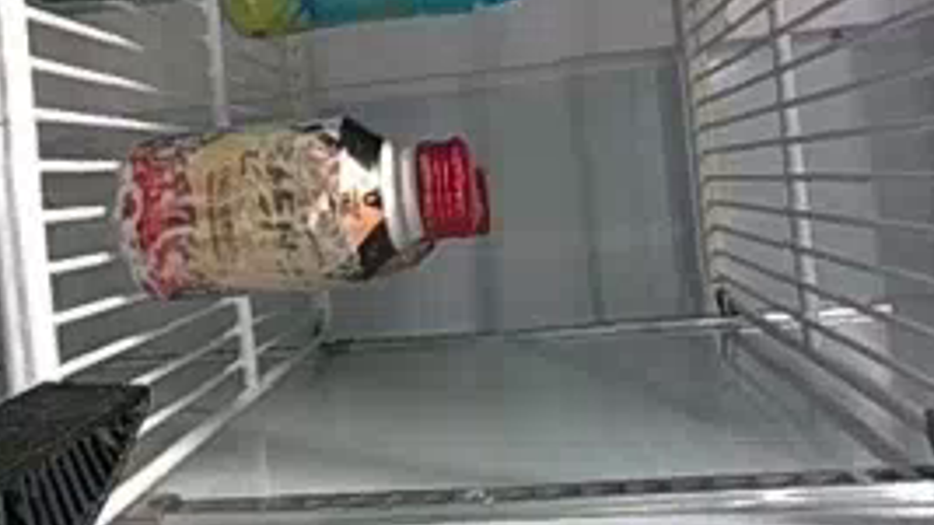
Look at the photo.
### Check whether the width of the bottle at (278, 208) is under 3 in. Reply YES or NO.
YES

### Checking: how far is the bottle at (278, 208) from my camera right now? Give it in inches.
Roughly 10.6 in

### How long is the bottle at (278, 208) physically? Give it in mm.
Roughly 134 mm

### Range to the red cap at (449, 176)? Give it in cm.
Roughly 27.9 cm

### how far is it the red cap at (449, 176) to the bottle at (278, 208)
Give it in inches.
Roughly 2.5 in

